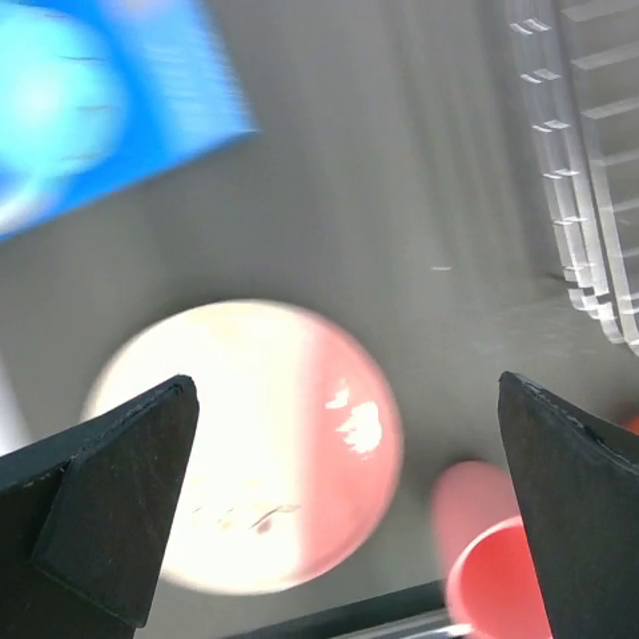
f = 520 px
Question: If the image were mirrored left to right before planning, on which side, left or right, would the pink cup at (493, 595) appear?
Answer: left

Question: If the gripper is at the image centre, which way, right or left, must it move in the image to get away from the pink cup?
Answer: left

